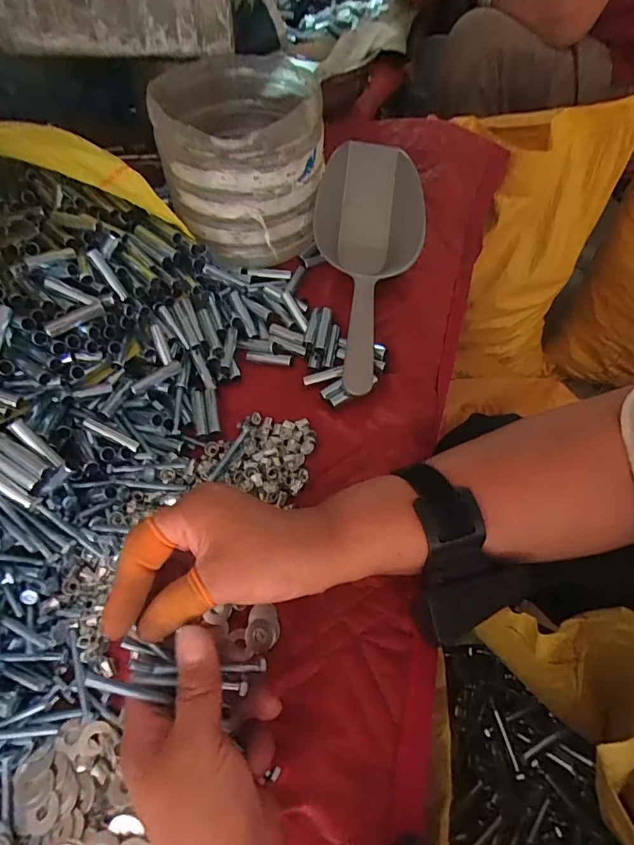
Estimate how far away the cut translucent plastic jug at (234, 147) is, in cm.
48.2
